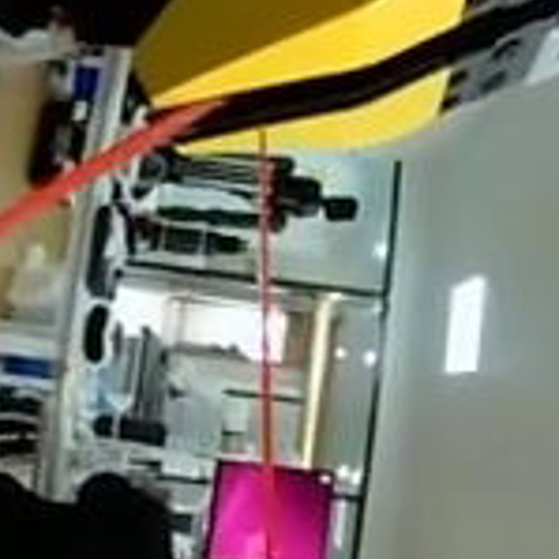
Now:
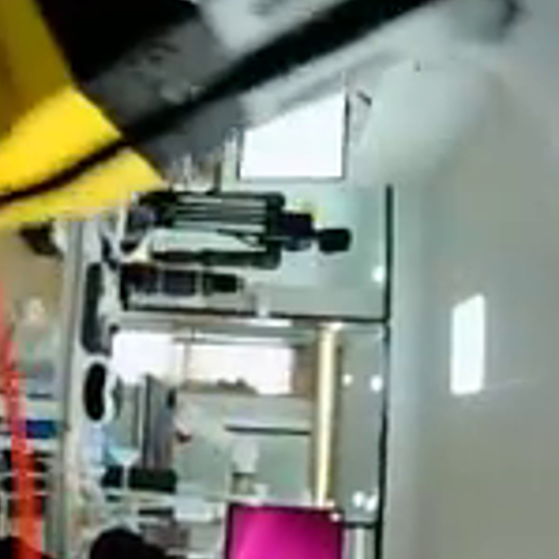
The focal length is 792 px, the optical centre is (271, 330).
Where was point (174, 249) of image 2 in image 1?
[180, 205]
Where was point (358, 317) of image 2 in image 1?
[357, 289]
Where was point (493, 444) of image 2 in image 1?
[483, 425]
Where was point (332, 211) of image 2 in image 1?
[340, 181]
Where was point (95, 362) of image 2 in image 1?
[98, 304]
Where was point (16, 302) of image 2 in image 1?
[20, 245]
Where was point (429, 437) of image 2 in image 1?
[419, 413]
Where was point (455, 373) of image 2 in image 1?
[450, 352]
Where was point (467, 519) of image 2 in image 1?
[451, 498]
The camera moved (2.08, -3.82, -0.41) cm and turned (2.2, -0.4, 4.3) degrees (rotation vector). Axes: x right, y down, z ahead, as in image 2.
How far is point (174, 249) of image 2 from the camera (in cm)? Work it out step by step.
Match in image 1: (180, 205)
Lens distortion: small
Corrected for the turn = (180, 205) rotated by (-2.2, 0.4, -4.3) degrees = (178, 243)
Parallax in y = 243 - 249 = -6 px, too small to triangulate
Estimated depth ≈ 452.4 cm
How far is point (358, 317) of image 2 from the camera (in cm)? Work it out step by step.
Match in image 1: (357, 289)
Lens distortion: small
Corrected for the turn = (357, 289) rotated by (-2.2, 0.4, -4.3) degrees = (360, 313)
Parallax in y = 313 - 317 = -4 px, too small to triangulate
Estimated depth ≈ 577.3 cm
